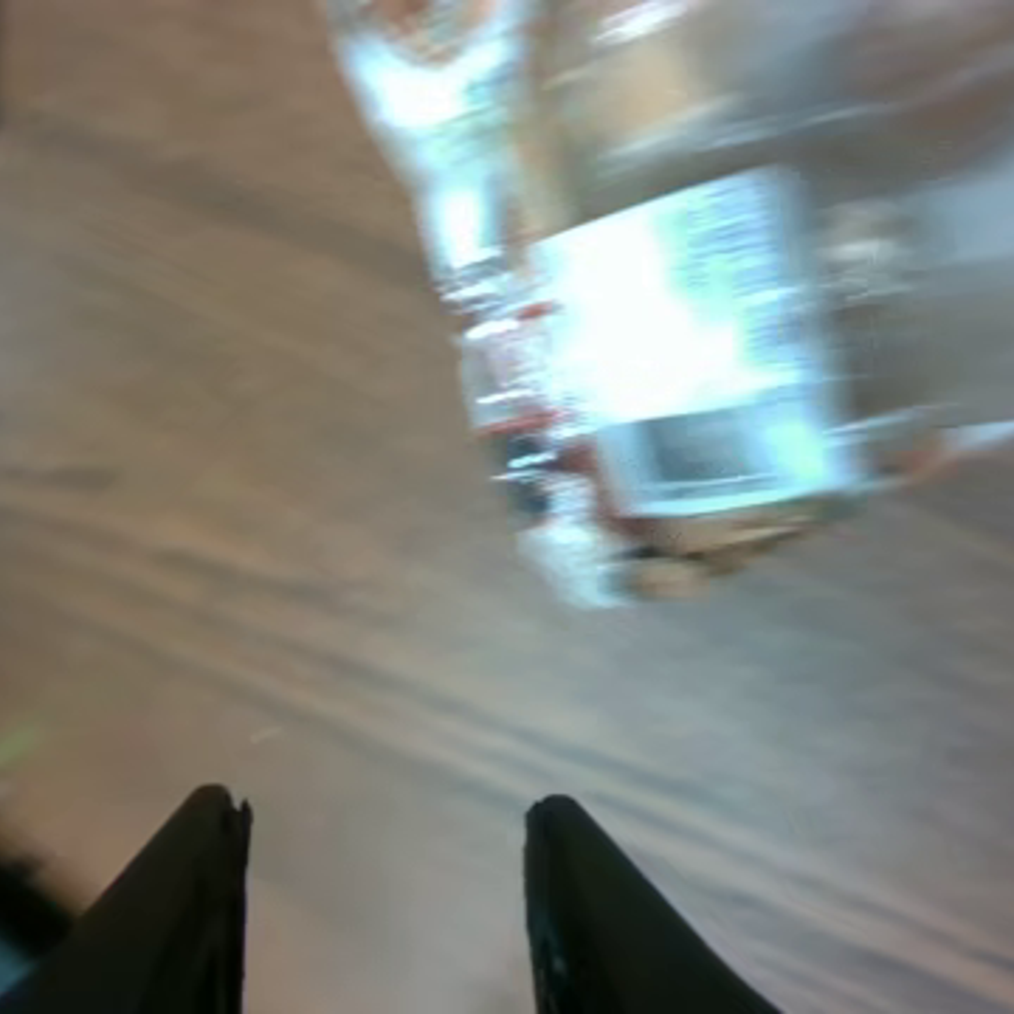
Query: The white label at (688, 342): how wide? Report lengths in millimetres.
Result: 42 mm
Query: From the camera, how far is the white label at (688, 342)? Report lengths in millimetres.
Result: 135 mm
